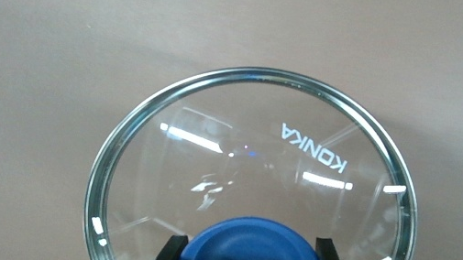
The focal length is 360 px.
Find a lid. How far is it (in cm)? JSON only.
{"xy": [271, 144], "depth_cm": 33.2}
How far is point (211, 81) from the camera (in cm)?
18.1
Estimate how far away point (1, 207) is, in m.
0.37
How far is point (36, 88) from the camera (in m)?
0.35
